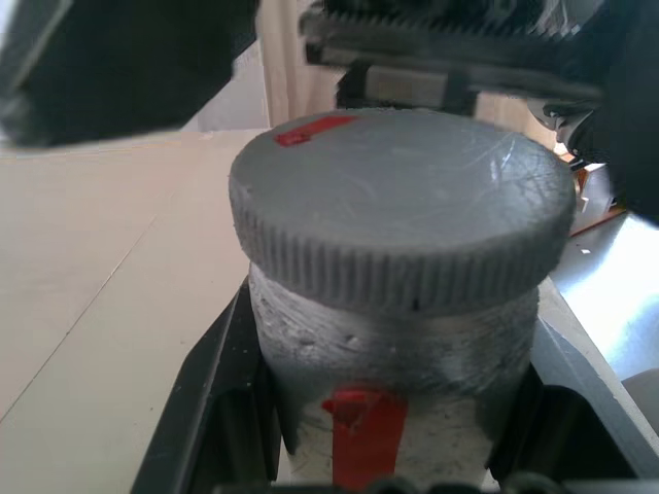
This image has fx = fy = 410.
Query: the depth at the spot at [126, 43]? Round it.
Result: 0.07 m
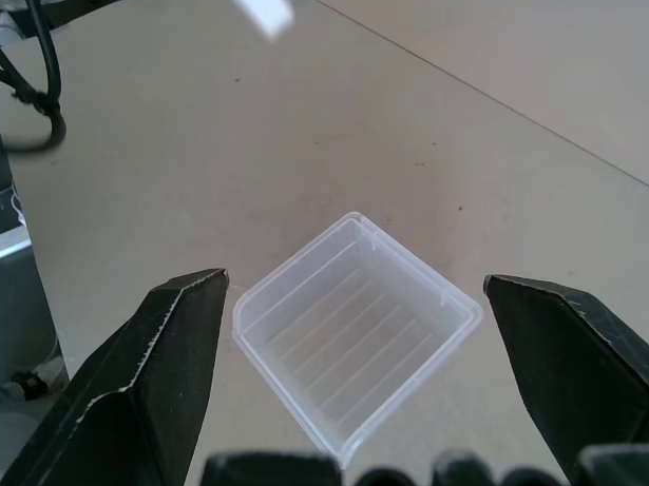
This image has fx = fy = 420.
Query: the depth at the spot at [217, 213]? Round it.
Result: 0.34 m
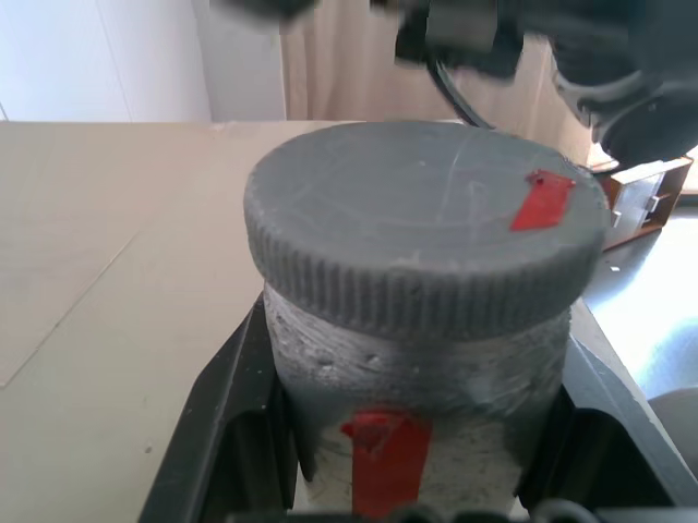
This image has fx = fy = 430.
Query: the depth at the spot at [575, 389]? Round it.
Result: 0.06 m
